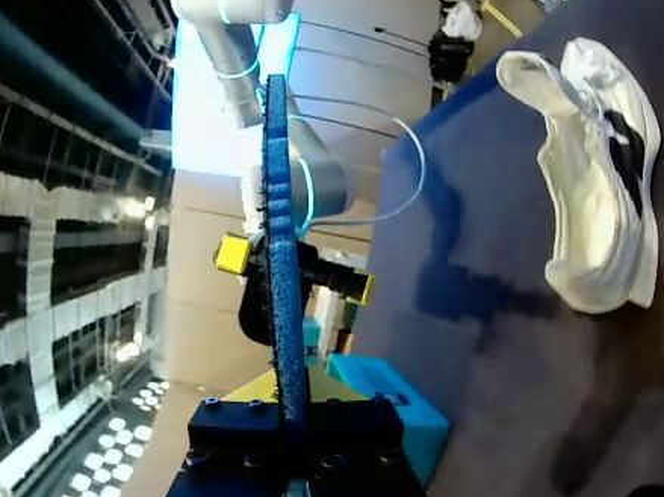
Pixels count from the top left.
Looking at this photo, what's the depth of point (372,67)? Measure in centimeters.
Point (372,67) sits about 213.3cm away.
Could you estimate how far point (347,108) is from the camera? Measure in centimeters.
Its depth is about 216.1cm.
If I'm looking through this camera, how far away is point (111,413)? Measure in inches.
Depth: 189.6in.
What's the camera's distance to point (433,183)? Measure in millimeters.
Roughly 693mm.
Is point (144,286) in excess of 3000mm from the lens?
yes
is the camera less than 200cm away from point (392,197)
yes
